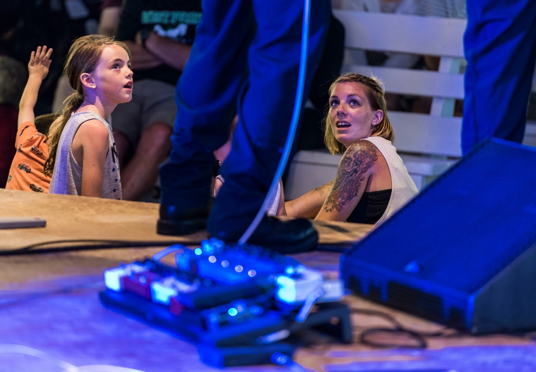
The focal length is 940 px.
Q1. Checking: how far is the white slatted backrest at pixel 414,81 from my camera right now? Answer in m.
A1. 4.511 m

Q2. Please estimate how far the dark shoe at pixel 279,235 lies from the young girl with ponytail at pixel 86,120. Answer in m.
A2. 1.124 m

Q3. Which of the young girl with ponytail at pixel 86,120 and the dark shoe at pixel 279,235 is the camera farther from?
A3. the young girl with ponytail

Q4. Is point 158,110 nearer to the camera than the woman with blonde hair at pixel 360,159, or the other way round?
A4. the woman with blonde hair at pixel 360,159

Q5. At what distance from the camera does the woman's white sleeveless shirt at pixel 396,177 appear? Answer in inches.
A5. 126.0 in

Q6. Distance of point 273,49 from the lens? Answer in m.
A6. 2.326 m

